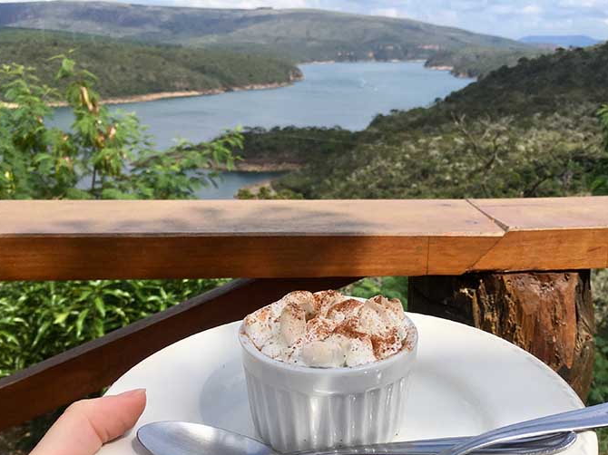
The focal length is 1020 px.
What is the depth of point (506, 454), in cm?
37.0
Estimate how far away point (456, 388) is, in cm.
43.4
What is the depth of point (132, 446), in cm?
37.1
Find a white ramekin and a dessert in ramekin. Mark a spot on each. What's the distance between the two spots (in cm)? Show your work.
White ramekin: at (327, 398), depth: about 40.8 cm
Dessert in ramekin: at (327, 370), depth: about 40.6 cm
Offset in the image plane: about 1.1 cm
Depth offset = 40.8 - 40.6 = 0.2 cm
Straight-line distance = sqrt(offset in the image plane^2 + depth offset^2) = sqrt(1.1^2 + 0.2^2) = 1.1 cm
